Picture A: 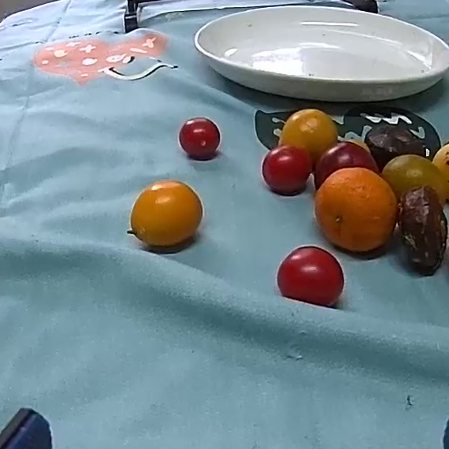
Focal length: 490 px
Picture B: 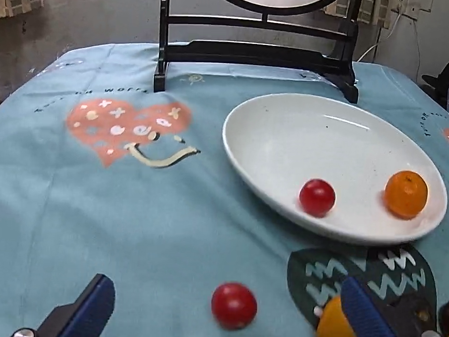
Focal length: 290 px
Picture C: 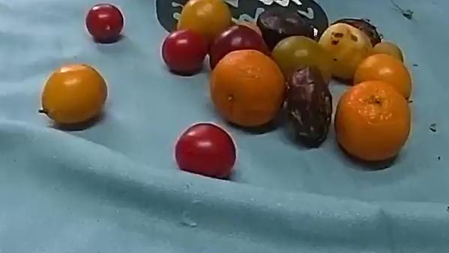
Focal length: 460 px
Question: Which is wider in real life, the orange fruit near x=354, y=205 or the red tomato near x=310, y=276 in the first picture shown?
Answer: orange fruit

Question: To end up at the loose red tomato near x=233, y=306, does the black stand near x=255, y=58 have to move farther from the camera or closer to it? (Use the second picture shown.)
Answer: closer

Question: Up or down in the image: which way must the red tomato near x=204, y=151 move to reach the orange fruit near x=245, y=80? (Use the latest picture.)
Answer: up

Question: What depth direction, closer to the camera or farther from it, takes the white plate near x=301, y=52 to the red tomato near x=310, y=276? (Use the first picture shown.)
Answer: closer

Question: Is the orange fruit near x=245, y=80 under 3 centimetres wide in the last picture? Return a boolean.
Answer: false

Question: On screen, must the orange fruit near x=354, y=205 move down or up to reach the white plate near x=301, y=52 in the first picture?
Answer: up

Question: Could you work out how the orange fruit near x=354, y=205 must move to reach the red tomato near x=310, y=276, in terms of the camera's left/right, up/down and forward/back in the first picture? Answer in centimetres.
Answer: left 2.5 / down 3.5 / back 1.9

